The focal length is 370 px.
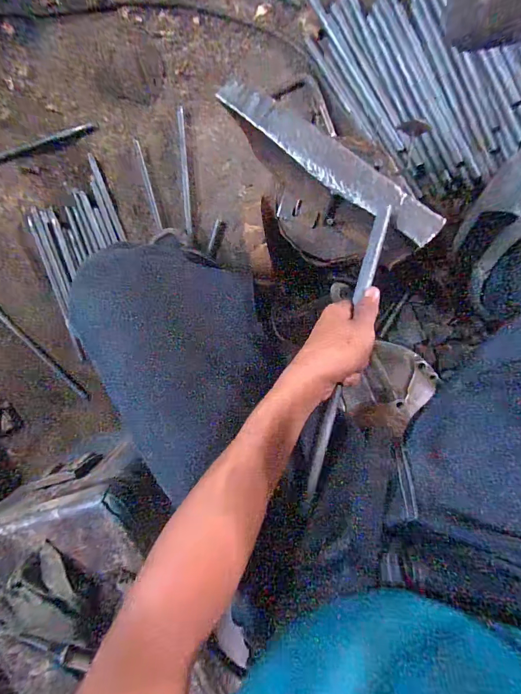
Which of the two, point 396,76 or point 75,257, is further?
point 75,257

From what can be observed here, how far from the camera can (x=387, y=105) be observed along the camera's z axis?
28.00 inches

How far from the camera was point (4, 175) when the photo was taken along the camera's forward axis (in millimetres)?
819

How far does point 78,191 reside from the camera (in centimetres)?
81.4

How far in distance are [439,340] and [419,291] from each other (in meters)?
0.109

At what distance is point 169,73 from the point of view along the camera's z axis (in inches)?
29.51

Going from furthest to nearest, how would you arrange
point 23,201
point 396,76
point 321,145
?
point 23,201, point 396,76, point 321,145

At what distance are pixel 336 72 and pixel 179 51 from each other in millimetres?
318

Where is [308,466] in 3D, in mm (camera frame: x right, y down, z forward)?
(47, 117, 362)

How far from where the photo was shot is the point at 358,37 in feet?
2.310

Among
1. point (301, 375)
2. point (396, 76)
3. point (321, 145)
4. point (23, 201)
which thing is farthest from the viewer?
point (23, 201)

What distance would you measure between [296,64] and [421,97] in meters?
0.248

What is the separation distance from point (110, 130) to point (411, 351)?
79.9cm

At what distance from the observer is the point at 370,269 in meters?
0.398

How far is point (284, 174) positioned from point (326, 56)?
13.21 inches

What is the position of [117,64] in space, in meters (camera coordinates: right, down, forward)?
(-0.299, -0.591, 0.772)

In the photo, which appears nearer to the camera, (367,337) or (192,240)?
(367,337)

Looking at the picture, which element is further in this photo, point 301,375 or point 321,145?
point 321,145

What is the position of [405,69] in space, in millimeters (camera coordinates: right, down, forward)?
(273, -523, 694)

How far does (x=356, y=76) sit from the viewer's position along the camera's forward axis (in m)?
0.715

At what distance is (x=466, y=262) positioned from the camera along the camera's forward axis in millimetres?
724

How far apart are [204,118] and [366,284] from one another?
23.25 inches

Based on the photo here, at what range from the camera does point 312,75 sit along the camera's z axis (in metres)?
0.722
